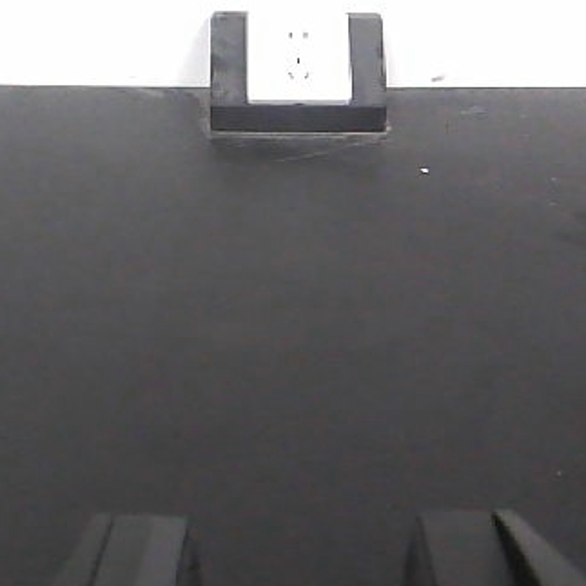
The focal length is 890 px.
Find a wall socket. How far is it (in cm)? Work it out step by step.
Pixel: (296, 49)
Opposite edges: (247, 58), (351, 58)
Apparent size = 351 − 247 = 104 px
Physical size ≈ 8.4 cm
Depth = focal length × physical size ÷ apparent size = 890 × 8.4 ÷ 104 = 71.9 cm
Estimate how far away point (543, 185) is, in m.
0.674
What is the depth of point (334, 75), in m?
0.727
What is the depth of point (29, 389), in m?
0.492
